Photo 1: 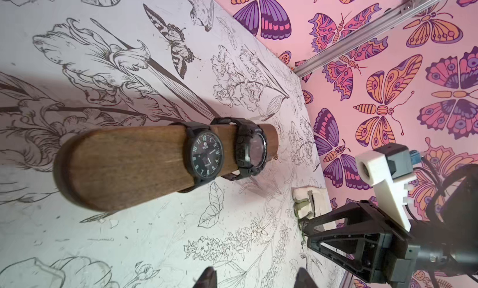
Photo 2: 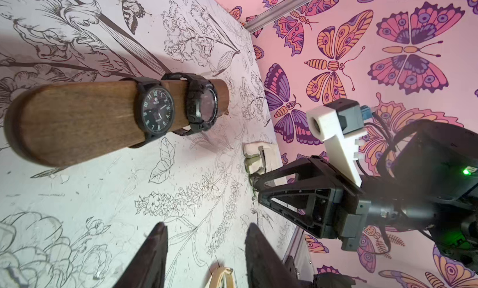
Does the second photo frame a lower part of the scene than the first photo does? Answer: yes
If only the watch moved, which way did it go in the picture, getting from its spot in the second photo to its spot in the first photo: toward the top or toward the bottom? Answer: toward the bottom
